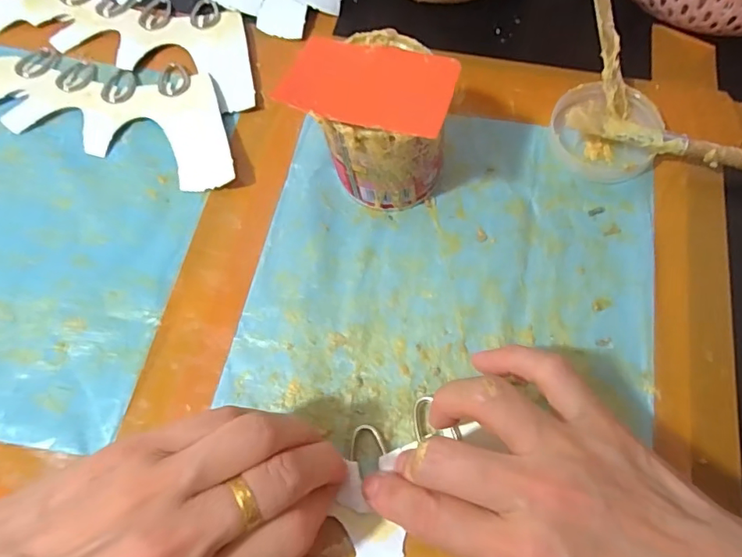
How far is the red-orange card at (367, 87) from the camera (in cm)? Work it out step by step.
Opposite edges: (284, 73), (452, 100)
Physical span ~ 8.3 cm
Span in pixels = sqrt((452 - 284)**2 + (100 - 73)**2) = 170 px
Focal length ~ 500 px
Depth = focal length * physical span / span in pixels = 500 * 8.3 / 170 = 24.4 cm
